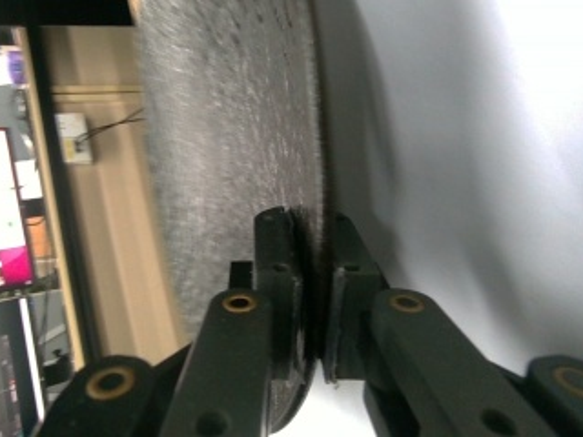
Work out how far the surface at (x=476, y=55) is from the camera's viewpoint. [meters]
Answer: Roughly 0.079 meters.
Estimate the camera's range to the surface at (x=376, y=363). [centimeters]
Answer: Roughly 7.2 centimeters.
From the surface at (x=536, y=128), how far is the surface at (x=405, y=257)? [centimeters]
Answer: Roughly 4.4 centimeters.
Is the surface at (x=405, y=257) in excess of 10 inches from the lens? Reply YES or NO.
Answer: NO.
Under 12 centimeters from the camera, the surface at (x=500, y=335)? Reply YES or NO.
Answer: YES.
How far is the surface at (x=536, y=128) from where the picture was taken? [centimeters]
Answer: Roughly 7.3 centimeters.
